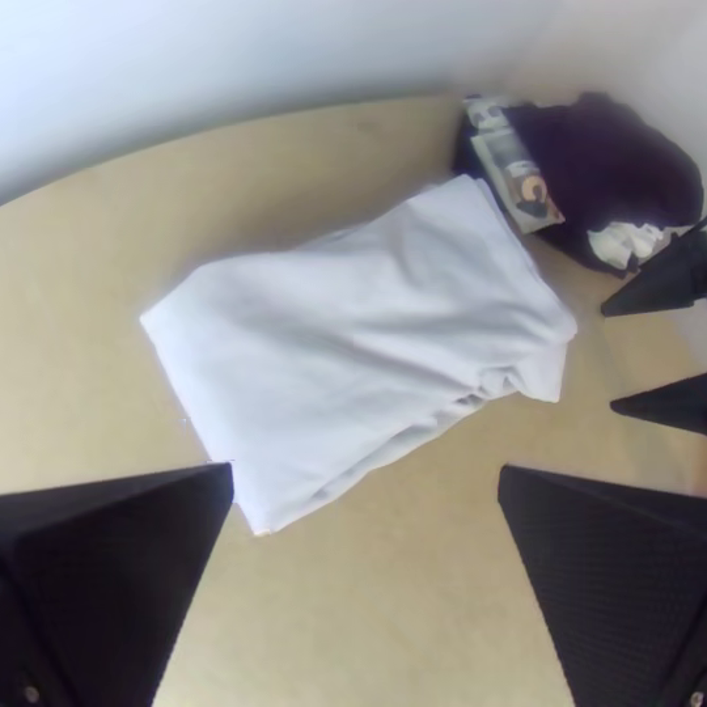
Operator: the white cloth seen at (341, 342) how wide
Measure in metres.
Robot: ~0.162 m
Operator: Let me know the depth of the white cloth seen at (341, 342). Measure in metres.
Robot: ~0.284 m
